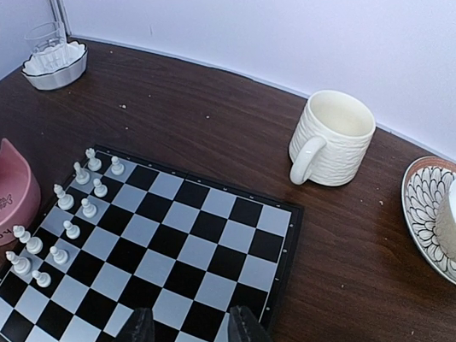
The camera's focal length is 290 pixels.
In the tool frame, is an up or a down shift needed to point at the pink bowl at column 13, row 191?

down

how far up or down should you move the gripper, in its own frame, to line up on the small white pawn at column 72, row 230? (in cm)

9.1 cm down

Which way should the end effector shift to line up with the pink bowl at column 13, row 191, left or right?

left

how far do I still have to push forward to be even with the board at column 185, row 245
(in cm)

16.6 cm

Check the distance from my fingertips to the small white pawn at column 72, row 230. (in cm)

23.2 cm

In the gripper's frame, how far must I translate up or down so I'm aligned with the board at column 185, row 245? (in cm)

10.0 cm down

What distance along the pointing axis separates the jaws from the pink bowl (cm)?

23.6 cm

